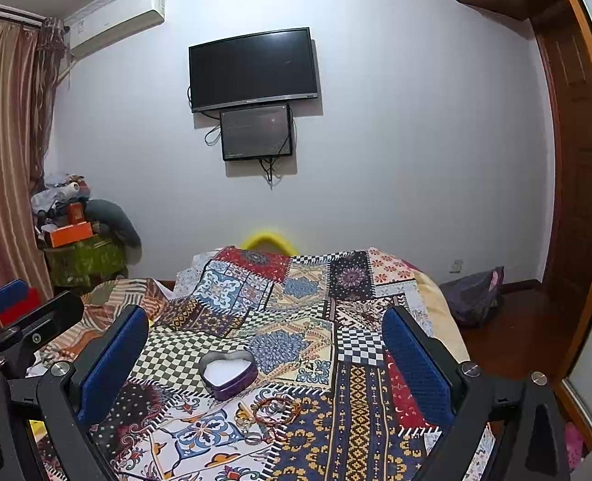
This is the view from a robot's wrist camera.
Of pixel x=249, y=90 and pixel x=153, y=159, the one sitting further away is pixel x=153, y=159.
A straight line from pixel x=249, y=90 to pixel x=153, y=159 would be 0.8 m long.
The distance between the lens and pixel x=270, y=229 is 1.7 m.
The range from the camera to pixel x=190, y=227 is 1.7 m.
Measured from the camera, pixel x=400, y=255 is 1.7 m away.
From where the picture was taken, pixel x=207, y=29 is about 1.3 m away.
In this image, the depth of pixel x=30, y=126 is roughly 1.3 m.
